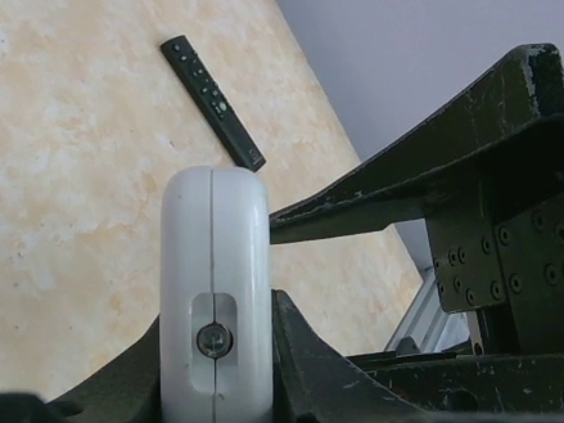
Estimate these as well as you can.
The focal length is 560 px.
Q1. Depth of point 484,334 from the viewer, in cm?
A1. Its depth is about 19.6 cm.

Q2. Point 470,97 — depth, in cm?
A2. That's 15.7 cm.

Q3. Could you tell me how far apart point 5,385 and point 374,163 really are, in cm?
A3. That's roughly 23.6 cm.

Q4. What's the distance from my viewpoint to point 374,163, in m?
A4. It's roughly 0.182 m from the lens.

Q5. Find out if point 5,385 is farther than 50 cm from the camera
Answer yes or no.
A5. no

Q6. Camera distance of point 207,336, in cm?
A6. 7.9 cm, roughly.

